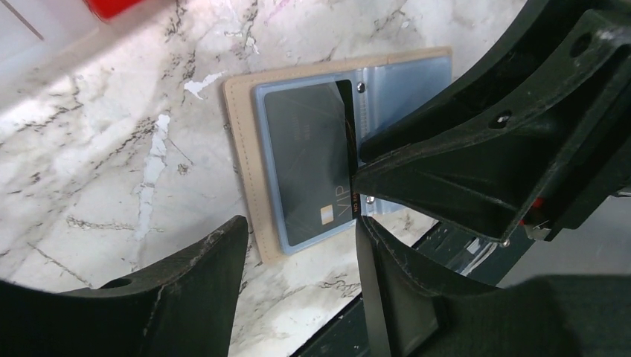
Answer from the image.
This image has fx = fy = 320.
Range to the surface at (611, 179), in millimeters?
About 123 mm.

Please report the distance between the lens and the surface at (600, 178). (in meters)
0.124 m.

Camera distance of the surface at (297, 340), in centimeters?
The surface at (297, 340) sits about 21.7 cm away.

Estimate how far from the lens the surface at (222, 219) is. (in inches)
I'd estimate 6.7 in.

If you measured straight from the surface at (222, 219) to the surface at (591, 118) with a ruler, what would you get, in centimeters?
It's about 16.2 cm.

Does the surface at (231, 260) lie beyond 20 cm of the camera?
Nope

